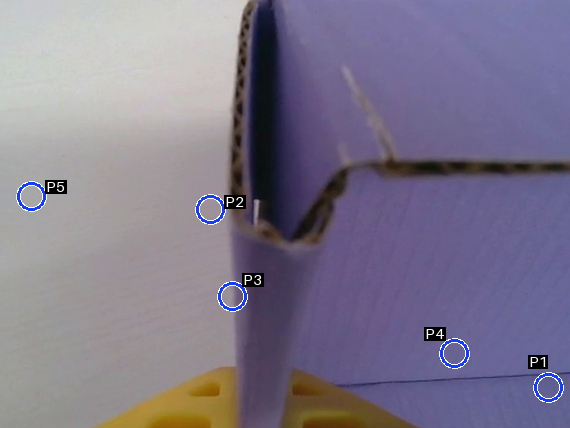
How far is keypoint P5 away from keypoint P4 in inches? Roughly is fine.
8 inches
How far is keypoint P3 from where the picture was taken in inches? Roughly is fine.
9 inches
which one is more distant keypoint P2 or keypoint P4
Keypoint P2
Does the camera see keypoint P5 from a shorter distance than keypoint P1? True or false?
False
